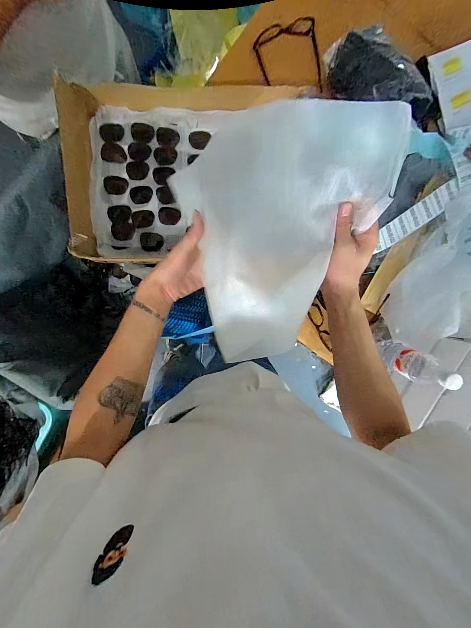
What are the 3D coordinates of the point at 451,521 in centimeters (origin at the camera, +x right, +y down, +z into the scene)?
(16.1, 15.4, 18.7)

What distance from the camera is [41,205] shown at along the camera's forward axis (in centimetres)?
67.5

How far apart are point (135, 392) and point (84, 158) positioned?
1.539 ft

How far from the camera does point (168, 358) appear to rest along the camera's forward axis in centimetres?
86.5

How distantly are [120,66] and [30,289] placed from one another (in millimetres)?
660

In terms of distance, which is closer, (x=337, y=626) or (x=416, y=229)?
(x=337, y=626)

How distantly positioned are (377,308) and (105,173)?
67.7cm

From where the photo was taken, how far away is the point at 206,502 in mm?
226

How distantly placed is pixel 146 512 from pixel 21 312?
80.0cm

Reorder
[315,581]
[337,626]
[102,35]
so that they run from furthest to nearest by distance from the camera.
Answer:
1. [102,35]
2. [315,581]
3. [337,626]

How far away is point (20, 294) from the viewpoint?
0.76m

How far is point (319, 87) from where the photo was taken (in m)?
0.56

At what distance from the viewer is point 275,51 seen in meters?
0.54

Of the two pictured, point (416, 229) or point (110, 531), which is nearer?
point (110, 531)

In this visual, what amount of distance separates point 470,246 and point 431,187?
0.501 ft

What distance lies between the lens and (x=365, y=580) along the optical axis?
15.5cm

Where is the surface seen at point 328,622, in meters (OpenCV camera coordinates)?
(0.051, 0.169, 0.138)

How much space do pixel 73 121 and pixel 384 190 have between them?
21.26 inches

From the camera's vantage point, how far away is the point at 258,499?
219 mm

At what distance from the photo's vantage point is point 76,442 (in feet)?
0.99

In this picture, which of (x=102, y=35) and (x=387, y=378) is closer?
(x=387, y=378)

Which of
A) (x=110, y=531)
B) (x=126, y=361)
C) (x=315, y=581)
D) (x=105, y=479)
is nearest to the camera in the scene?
(x=315, y=581)

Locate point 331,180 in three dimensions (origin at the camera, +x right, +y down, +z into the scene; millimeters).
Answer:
(115, -160, 304)
